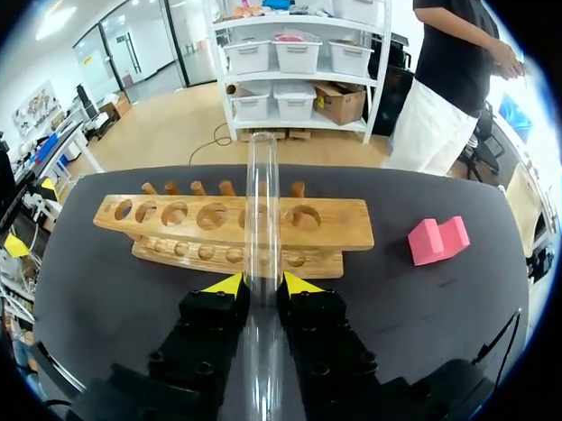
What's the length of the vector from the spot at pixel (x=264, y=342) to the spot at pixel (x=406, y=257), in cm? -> 19cm.
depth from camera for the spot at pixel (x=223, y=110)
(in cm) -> 186cm.
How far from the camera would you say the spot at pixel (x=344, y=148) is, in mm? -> 1426mm.
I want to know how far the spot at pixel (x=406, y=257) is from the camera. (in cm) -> 18cm.
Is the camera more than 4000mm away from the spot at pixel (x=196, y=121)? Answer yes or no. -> No.
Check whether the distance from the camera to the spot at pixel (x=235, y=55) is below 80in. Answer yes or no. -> Yes.
